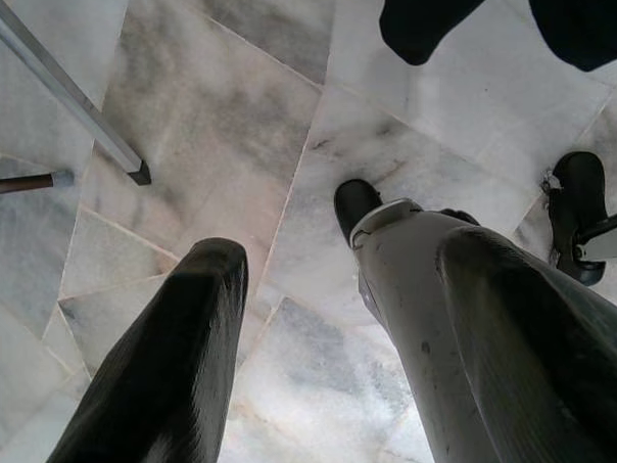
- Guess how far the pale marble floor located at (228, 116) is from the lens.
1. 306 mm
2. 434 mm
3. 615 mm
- 3
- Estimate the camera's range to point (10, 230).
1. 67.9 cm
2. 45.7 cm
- 1
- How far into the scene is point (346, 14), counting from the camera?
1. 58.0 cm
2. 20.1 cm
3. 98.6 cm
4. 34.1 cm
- 1
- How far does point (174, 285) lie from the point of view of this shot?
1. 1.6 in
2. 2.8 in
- 2
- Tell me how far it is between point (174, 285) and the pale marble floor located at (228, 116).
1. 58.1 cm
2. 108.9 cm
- 1
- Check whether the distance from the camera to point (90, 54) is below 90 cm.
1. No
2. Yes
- 2
